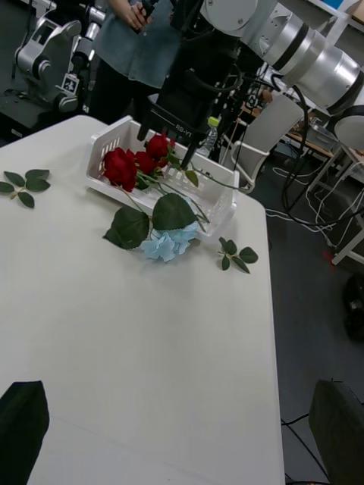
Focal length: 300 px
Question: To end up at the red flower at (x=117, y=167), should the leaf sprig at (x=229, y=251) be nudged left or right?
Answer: left

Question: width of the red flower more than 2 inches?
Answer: yes

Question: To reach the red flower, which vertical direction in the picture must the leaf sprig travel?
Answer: up

